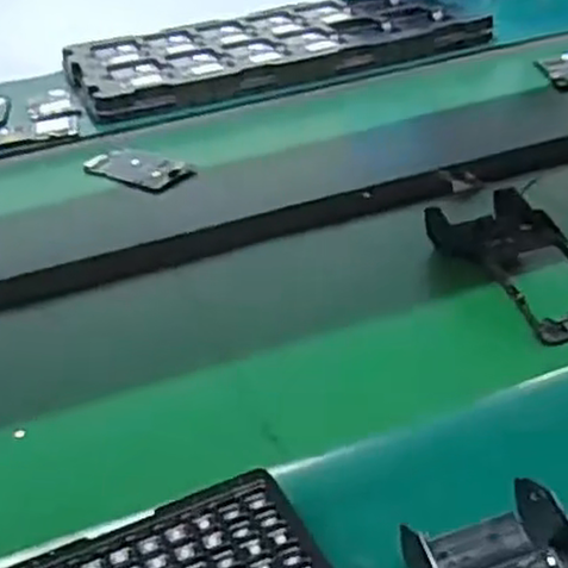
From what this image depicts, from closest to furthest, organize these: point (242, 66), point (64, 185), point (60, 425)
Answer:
point (60, 425) → point (64, 185) → point (242, 66)

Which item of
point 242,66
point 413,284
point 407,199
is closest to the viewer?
point 413,284

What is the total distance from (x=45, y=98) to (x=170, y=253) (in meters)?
0.548

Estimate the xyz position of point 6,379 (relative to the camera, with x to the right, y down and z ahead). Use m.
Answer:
(-0.240, 0.083, 0.724)

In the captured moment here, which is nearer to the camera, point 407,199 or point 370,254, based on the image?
point 370,254

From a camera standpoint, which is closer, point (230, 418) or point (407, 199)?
point (230, 418)

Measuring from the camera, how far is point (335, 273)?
2.512ft

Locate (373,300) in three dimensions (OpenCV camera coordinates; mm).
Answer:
(81, 16, 758)

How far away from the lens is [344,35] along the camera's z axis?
1.259 m

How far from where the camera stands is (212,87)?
1.143 metres

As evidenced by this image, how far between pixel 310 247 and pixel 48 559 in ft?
1.390

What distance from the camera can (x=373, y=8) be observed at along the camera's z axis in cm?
138.8

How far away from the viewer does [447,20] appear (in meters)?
1.258

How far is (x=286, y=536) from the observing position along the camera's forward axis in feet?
1.356

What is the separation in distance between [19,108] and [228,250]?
541 mm

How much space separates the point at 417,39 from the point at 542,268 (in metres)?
0.608

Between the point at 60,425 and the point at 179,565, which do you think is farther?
the point at 60,425

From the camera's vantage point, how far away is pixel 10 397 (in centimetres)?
72.6

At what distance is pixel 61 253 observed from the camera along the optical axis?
85.3 cm

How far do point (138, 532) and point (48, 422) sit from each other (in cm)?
17.6

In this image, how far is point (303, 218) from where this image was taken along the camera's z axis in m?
0.811

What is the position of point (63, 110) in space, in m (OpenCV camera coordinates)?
(-0.296, -0.232, 1.153)

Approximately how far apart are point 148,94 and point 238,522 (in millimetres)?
781
